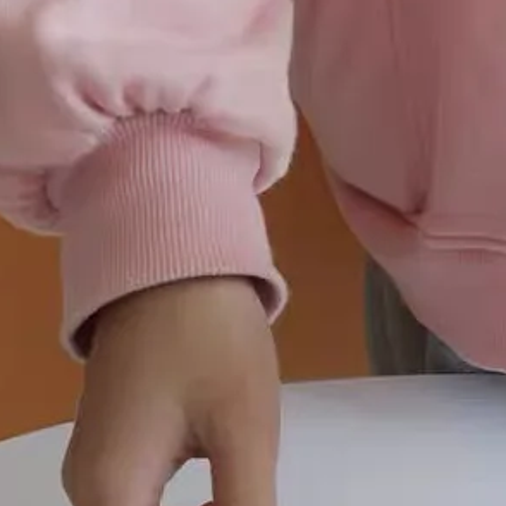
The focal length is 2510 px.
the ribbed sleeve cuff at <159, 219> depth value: 764 millimetres
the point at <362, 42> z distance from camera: 910 millimetres
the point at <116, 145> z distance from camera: 776 millimetres
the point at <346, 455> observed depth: 923 millimetres
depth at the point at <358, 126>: 930 millimetres
